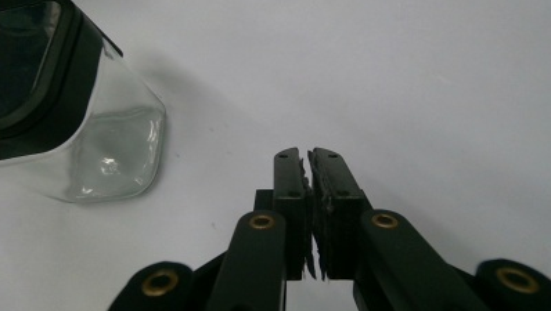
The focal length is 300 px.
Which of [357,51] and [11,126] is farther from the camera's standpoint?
[357,51]

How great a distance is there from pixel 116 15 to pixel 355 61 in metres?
0.217

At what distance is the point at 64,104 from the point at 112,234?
8.6cm

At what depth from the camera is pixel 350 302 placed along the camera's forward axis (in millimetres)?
142

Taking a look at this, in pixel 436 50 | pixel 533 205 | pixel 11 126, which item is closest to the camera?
pixel 11 126

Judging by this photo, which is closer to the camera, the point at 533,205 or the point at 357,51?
the point at 533,205

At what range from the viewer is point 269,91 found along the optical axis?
204 mm

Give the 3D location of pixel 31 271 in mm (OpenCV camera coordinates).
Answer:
(-144, 69, 180)

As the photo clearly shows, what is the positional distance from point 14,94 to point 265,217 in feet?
0.400

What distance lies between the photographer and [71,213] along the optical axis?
0.191 metres

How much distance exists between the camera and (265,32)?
228mm

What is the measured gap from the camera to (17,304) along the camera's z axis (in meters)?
0.172

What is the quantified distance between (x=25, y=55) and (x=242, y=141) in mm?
112

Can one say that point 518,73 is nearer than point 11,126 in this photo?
No

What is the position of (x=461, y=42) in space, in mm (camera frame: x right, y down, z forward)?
(123, -75, 194)

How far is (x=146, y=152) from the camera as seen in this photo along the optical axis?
201 mm

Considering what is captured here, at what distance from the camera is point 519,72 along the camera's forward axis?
0.582 ft

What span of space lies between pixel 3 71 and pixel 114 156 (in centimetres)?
8.4

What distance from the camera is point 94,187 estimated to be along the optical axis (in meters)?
0.196

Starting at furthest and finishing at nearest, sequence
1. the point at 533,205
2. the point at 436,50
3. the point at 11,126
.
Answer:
1. the point at 436,50
2. the point at 533,205
3. the point at 11,126

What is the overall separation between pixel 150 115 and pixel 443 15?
218 millimetres

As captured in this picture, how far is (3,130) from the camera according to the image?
0.120m

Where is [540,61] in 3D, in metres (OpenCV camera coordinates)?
(0.162, -0.057, 0.179)
